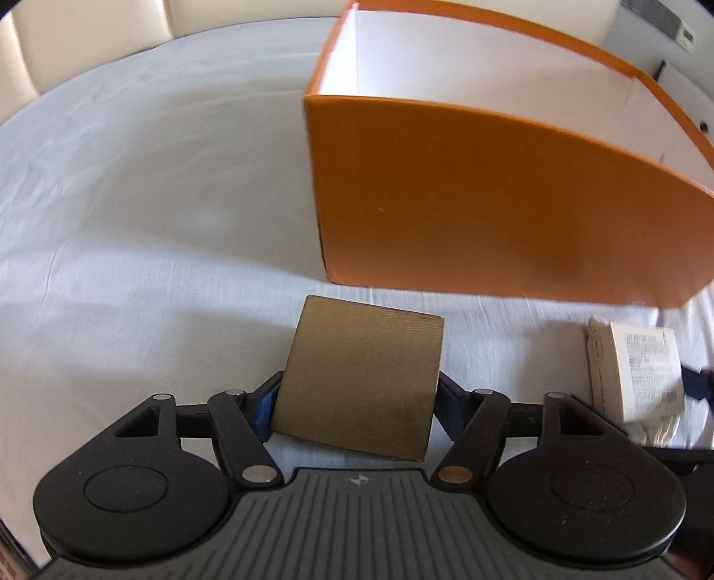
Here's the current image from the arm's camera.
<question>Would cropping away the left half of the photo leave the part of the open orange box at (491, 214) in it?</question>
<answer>Yes.</answer>
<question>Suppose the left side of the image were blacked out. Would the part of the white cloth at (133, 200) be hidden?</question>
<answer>Yes.</answer>
